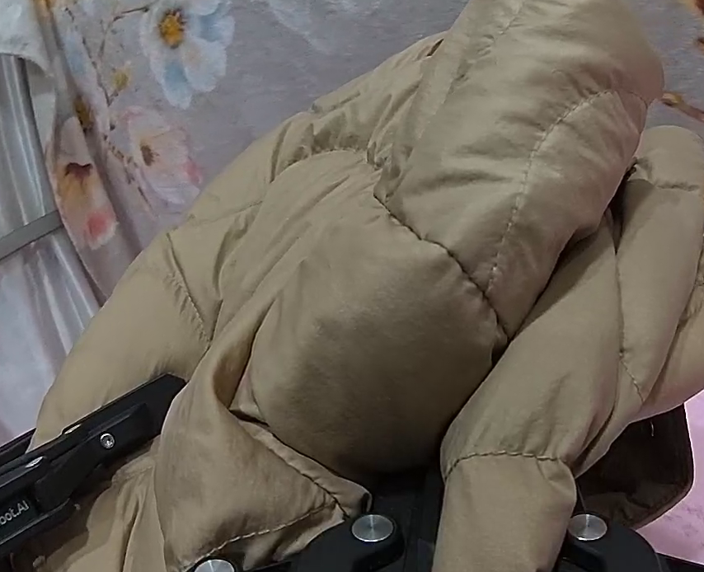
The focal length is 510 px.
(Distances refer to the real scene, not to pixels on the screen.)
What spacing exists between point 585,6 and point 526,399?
0.088m

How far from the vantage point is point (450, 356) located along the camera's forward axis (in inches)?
3.78

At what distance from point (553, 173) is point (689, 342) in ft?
0.174

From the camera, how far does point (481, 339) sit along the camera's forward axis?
0.314ft

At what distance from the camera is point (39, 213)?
2.625ft

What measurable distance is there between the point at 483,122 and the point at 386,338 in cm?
4.7

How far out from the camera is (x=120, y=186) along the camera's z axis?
81.8 cm

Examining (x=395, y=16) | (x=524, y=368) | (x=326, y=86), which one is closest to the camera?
(x=524, y=368)

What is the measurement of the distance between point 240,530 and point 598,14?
0.138m

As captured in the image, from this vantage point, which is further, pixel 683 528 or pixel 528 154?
pixel 683 528

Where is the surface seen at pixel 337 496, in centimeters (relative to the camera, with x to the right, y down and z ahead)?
(-0.5, 4.5, 10.4)

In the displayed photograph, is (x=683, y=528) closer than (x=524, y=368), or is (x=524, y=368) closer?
(x=524, y=368)

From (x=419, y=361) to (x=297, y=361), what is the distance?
25mm

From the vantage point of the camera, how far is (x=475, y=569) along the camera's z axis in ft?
0.233

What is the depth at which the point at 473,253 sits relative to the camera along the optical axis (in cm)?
9.4

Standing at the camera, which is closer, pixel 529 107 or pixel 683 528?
pixel 529 107

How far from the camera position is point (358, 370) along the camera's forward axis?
9.8cm

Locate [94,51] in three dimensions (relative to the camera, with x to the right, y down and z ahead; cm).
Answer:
(-42.6, -35.8, 67.4)

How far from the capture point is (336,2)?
464 mm

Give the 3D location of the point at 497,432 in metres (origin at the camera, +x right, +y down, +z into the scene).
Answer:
(0.026, 0.027, 0.087)

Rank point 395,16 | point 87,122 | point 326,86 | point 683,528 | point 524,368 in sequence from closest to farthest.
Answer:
point 524,368 < point 683,528 < point 395,16 < point 326,86 < point 87,122

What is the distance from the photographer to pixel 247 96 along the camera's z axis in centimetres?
58.3
